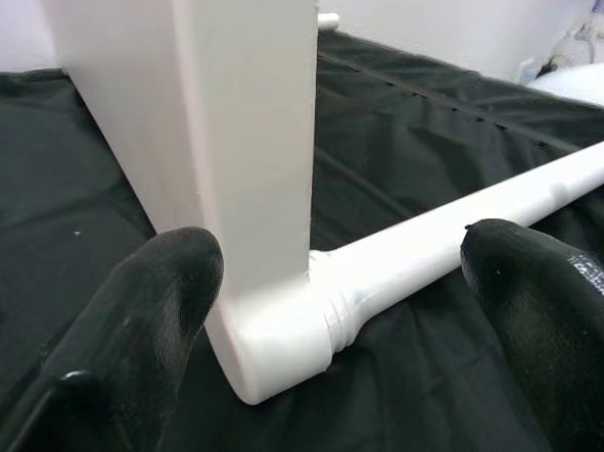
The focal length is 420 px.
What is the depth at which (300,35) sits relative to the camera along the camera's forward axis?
0.110 meters

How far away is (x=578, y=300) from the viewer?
64 millimetres

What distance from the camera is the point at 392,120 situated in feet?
1.226

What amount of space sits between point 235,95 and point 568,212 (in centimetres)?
24.4

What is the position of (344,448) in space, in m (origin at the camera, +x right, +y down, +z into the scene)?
(0.016, 0.081, 0.152)

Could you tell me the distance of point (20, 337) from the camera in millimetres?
194

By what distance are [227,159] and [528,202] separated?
182 mm

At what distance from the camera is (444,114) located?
1.262ft

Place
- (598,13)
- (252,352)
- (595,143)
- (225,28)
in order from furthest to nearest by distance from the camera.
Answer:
(598,13) → (595,143) → (252,352) → (225,28)

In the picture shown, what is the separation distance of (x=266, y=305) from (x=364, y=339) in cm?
5.7

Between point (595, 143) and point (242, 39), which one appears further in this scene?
point (595, 143)

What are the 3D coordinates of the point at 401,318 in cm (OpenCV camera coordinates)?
(4.7, 4.4, 19.5)

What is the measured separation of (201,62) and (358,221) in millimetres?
166

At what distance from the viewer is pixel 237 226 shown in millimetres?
136

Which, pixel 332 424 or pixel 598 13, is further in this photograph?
pixel 598 13

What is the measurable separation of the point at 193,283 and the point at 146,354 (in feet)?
0.070

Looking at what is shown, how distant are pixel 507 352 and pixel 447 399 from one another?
9.3cm

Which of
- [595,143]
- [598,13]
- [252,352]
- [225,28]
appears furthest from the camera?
[598,13]

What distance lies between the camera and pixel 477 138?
0.345 metres

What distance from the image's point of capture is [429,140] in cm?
34.3

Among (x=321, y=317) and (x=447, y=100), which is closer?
(x=321, y=317)

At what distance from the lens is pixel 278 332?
0.153 m

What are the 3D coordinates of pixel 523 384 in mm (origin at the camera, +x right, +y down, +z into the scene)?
(42, 30, 78)
